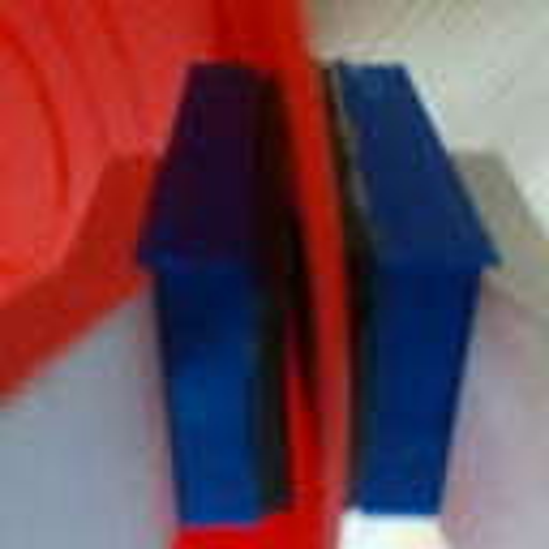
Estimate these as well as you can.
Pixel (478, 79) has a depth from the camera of 121mm.
